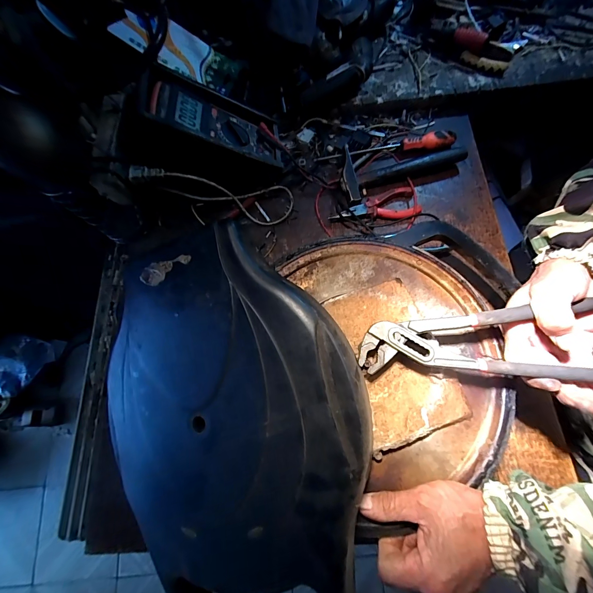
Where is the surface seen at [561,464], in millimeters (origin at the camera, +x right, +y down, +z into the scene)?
(319, 202, 358)

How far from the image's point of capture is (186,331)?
29.5cm

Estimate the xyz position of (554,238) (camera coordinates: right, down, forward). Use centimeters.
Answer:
(26.8, -6.0, 30.8)

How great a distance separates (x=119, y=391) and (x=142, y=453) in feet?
0.25

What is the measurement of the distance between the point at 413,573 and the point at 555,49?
2.697 ft

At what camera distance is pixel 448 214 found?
1.566 feet

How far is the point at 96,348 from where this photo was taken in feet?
1.46

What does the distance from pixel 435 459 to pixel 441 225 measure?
278 millimetres

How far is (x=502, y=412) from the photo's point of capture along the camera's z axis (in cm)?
30.5

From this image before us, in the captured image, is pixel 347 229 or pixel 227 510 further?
pixel 347 229

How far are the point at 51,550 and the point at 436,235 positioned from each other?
5.037 ft

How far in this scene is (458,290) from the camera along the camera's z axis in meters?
0.34

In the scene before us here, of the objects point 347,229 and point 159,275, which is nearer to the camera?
point 159,275

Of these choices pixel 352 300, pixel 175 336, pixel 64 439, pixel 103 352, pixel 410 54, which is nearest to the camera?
pixel 175 336

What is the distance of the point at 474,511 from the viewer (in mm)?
253

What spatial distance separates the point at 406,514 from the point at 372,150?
502 millimetres

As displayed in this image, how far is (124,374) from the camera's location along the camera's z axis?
0.34m

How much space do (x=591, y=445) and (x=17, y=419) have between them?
1.65 meters

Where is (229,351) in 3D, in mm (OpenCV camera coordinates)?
(-64, 52, 280)

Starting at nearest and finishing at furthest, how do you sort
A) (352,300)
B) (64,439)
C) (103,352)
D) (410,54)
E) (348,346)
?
(348,346) < (352,300) < (103,352) < (410,54) < (64,439)

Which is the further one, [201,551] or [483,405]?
[483,405]

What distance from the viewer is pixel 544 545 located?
0.22 m

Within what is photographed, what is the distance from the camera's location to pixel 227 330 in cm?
28.0
